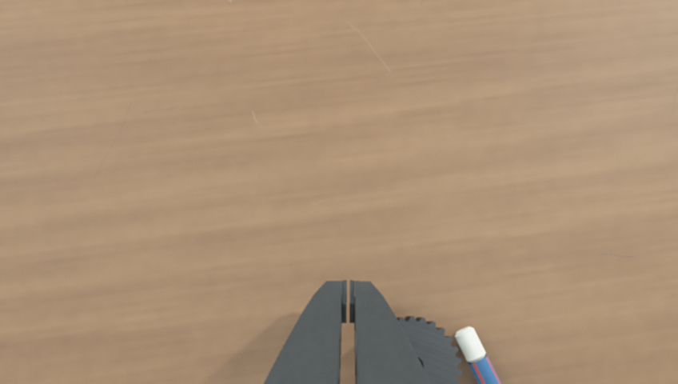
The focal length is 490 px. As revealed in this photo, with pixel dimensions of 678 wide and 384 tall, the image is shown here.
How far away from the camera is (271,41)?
20.3 cm

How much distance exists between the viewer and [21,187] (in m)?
0.183

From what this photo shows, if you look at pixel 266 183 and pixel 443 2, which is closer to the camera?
pixel 266 183

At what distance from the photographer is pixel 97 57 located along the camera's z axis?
0.649 ft

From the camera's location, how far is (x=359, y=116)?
0.196 metres

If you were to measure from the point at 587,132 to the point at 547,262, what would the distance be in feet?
0.188

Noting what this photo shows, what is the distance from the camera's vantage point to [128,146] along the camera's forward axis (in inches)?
7.43

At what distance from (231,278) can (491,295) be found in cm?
9.5

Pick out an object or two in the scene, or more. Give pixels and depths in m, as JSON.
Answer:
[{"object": "gear", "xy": [432, 350], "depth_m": 0.164}]

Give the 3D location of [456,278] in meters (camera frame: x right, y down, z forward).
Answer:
(0.043, 0.032, 0.181)

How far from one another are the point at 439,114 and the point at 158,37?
12.0 cm

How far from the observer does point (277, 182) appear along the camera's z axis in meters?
0.187

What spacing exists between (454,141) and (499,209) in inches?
1.25

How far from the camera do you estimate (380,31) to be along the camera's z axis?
8.10 inches

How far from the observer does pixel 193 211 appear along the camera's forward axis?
0.601ft

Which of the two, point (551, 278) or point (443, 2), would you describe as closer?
point (551, 278)

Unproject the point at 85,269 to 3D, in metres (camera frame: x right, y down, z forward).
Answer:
(-0.092, 0.028, 0.176)
